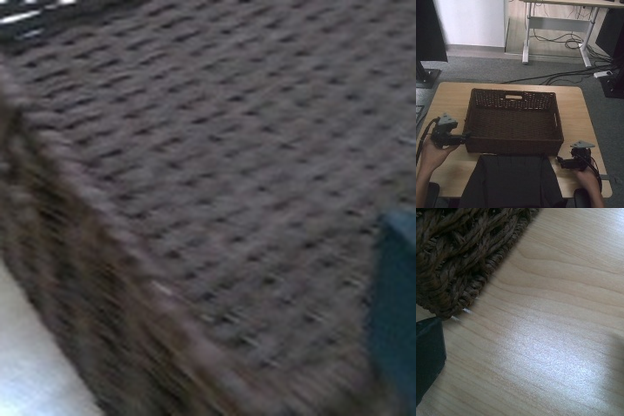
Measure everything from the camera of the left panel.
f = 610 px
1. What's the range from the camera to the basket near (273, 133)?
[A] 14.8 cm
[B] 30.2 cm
B
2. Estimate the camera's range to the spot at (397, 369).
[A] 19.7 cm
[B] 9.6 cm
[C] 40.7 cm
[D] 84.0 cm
B
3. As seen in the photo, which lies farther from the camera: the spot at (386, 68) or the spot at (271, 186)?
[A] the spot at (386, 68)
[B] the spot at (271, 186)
A
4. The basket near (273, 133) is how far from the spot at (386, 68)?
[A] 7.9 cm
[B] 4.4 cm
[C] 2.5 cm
A
